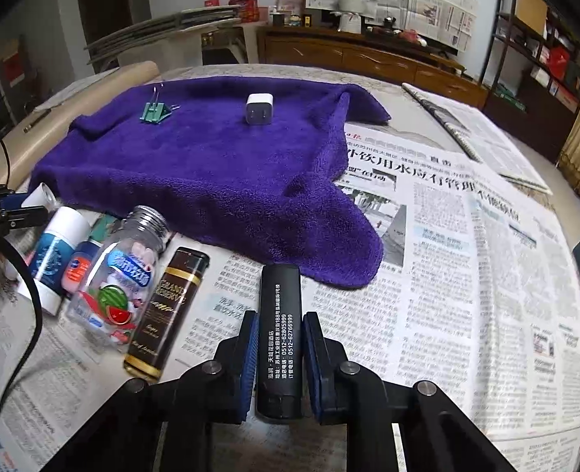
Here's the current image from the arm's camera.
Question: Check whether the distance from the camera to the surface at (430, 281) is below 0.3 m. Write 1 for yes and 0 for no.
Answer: 1

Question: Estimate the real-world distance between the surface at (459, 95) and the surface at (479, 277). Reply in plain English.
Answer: A straight line from the surface at (459, 95) to the surface at (479, 277) would be 2.062 m long.

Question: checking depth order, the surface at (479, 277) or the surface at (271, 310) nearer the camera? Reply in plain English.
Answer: Of the surface at (479, 277) and the surface at (271, 310), the lower depth value goes to the surface at (271, 310).

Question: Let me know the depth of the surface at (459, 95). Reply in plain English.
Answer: From the viewpoint of this photo, the surface at (459, 95) is 1.414 m away.

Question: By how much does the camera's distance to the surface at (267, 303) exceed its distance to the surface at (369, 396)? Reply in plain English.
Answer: How much farther the surface at (267, 303) is than the surface at (369, 396) from the camera: 0.062 m.

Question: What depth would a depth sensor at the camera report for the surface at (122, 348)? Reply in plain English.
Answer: Looking through the camera, the surface at (122, 348) is about 0.109 m away.

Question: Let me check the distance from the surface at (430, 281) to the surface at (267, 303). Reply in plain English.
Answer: A straight line from the surface at (430, 281) to the surface at (267, 303) would be 0.104 m long.

